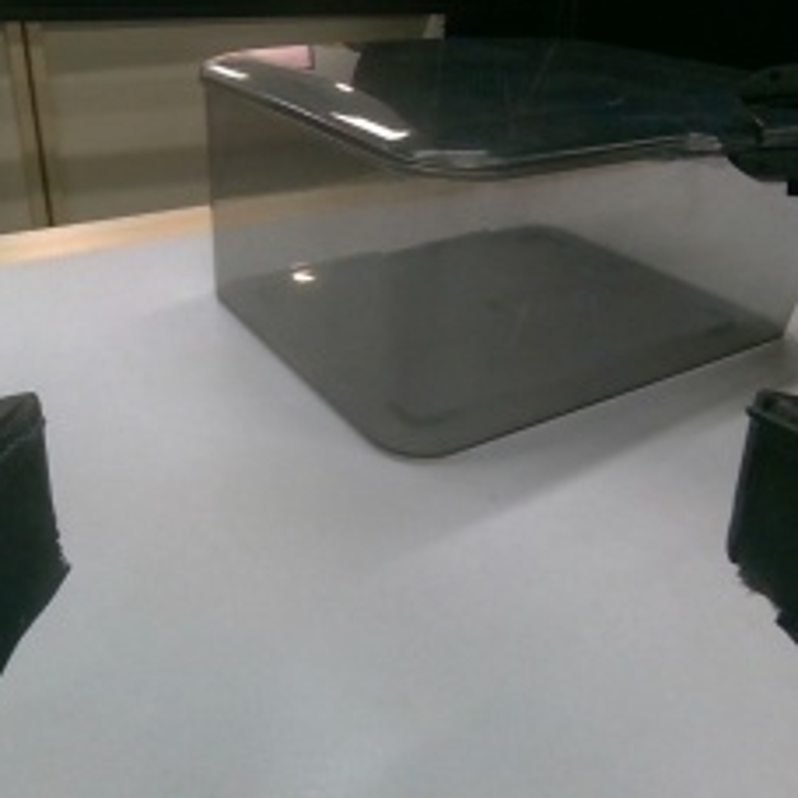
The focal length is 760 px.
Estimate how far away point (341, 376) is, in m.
0.269
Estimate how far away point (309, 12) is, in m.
1.195
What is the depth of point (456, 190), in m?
0.207
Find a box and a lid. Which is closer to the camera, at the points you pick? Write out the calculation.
Box: pixel (505, 246), depth ≈ 22.2 cm
Lid: pixel (456, 106), depth ≈ 24.8 cm
Compare the depths: 22.2 < 24.8
Closer to the camera: box
